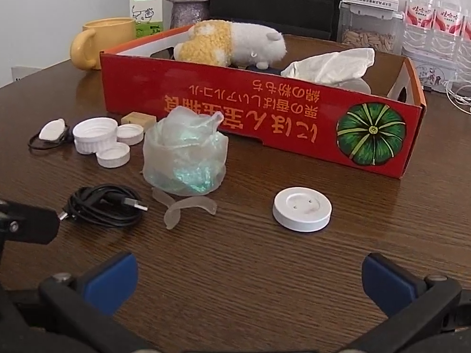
(1) What gripper opening do I need for the white round puck near <301, 210>?
Solution: 4.0 cm or so.
(2) What is the depth value of the white cloth near <327, 69>?
Solution: The depth is 32.3 cm.
(3) closest to cam between the yellow mug and the small wooden block?
Solution: The small wooden block, by the look of it.
